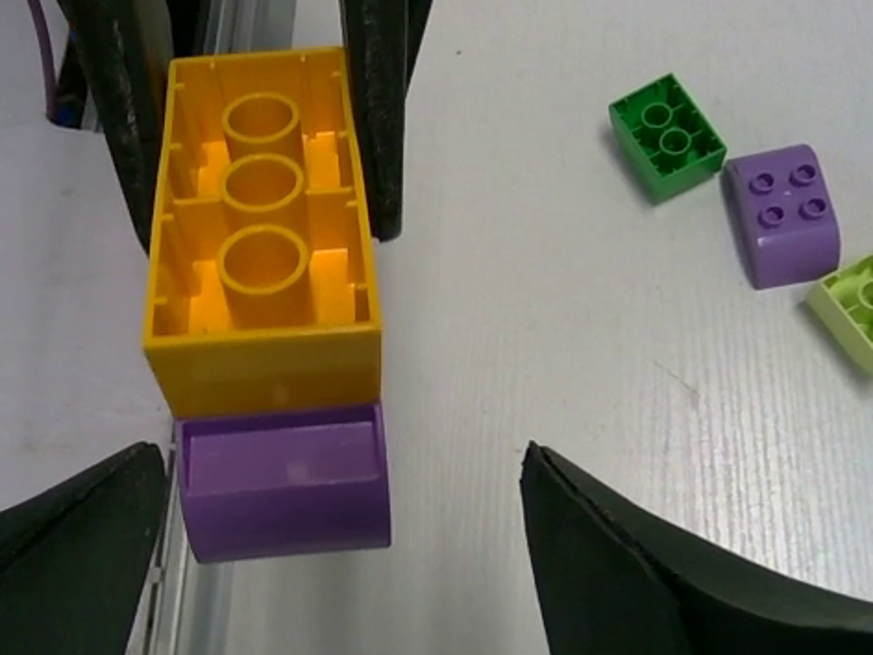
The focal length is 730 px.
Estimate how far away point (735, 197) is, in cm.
32.4
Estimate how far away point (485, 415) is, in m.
0.335
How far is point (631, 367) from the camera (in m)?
0.323
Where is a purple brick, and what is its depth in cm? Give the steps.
Pixel: (283, 483)
Endpoints: (180, 493), (386, 474)
Apparent span = sqrt((386 - 180)^2 + (493 - 474)^2) = 207 px
Physical span: about 3.1 cm
Distance from the camera = focal length * physical span / apparent span = 730 * 3.1 / 207 = 10.9 cm
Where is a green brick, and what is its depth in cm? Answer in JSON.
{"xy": [666, 135], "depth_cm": 32.4}
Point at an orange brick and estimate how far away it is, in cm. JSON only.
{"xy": [261, 224], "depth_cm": 11.0}
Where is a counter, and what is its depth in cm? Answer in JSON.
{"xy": [520, 354], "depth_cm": 33.8}
